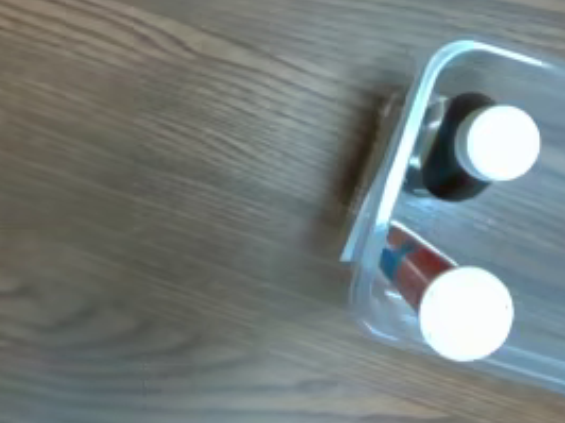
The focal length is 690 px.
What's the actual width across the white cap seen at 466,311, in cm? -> Something like 3.4 cm.
